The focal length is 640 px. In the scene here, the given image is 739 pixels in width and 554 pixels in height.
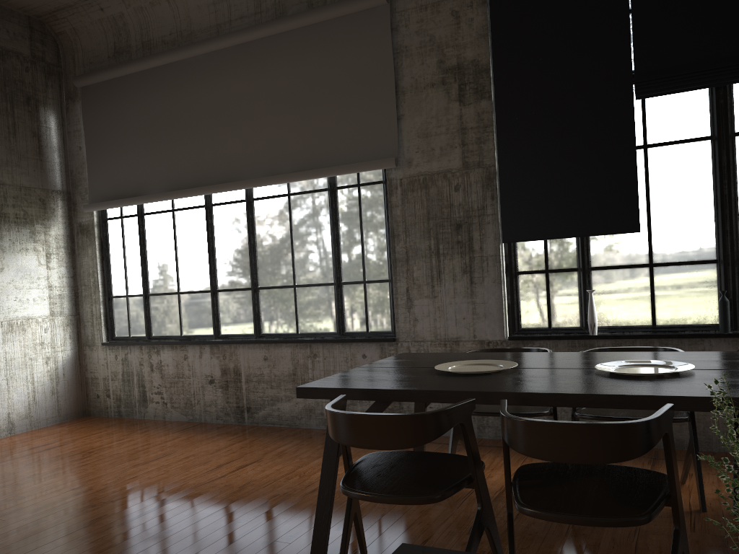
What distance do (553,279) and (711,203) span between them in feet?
4.73

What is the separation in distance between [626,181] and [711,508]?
9.12ft

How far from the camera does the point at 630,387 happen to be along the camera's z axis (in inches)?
125

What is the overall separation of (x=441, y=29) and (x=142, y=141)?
3.99 metres

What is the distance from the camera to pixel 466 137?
20.3 feet

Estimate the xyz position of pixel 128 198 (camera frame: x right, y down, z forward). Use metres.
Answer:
(-3.01, -1.24, 7.99)

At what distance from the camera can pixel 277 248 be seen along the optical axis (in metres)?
7.33

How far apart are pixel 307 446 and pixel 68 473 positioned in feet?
7.22

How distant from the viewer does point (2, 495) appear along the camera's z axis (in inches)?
211

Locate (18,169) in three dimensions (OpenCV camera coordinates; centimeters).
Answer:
(-437, -159, 796)

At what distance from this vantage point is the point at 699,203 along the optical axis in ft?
17.8

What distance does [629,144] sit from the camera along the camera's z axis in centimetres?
556

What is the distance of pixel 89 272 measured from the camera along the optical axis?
8.56 metres

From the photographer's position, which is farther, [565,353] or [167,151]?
[167,151]

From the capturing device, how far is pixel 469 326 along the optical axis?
247 inches

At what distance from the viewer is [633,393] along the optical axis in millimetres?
3025

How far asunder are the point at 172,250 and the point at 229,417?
2.21 metres

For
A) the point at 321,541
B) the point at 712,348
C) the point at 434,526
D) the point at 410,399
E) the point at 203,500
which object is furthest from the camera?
the point at 712,348

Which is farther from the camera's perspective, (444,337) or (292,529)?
(444,337)

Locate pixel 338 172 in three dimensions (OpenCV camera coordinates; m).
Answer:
(-0.33, -1.30, 6.65)

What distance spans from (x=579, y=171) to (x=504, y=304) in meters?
1.39

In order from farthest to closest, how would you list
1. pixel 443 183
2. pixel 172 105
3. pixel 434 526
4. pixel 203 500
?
pixel 172 105 → pixel 443 183 → pixel 203 500 → pixel 434 526

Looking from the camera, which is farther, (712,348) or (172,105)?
(172,105)
